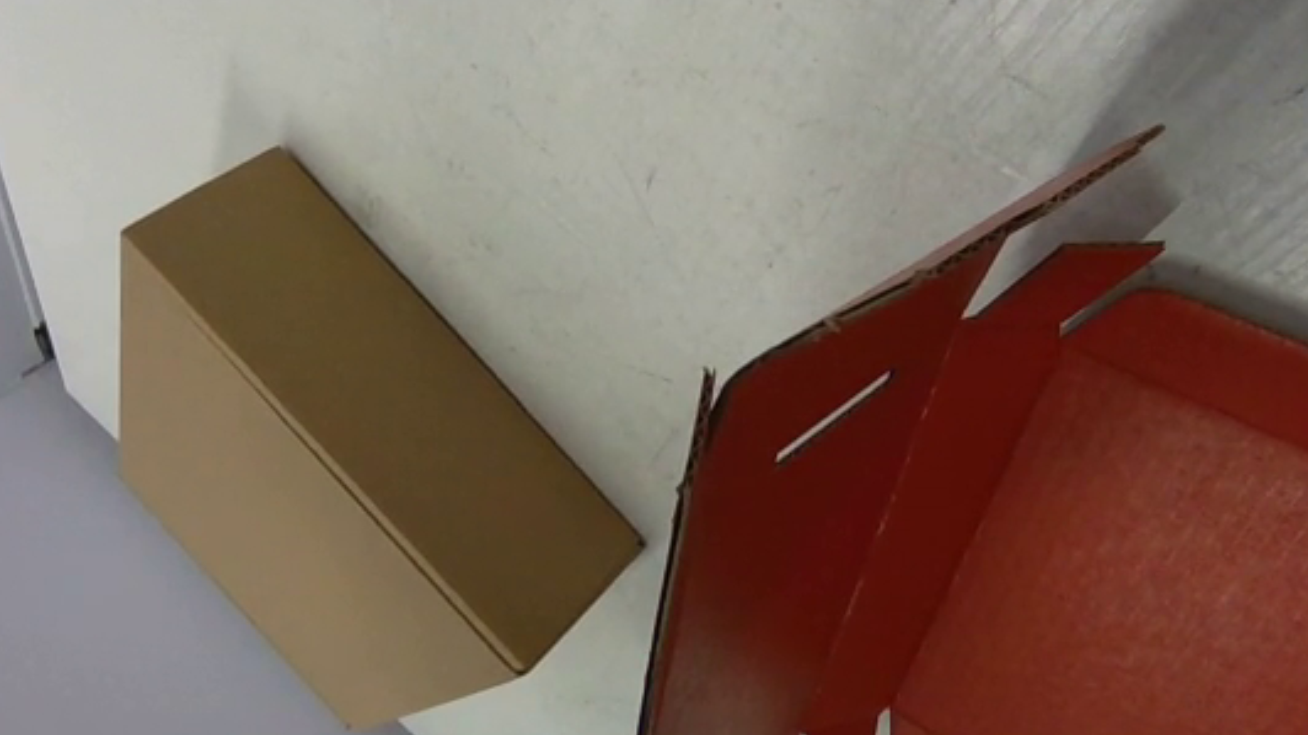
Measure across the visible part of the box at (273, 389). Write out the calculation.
Physical size ≈ 17.8 cm
Edges: (127, 228), (527, 669)
Size in the image = √((527 − 127)² + (669 − 228)²) = 595 px
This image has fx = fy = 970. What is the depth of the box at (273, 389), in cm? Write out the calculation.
Distance = focal length × physical size / size in the image = 970 × 17.8 / 595 = 29.0 cm
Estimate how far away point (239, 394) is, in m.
0.30
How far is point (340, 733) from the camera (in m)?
0.71
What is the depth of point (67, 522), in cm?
71.8
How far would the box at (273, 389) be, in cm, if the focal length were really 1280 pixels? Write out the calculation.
Distance = focal length × physical size / size in the image = 1280 × 17.8 / 595 = 38.3 cm
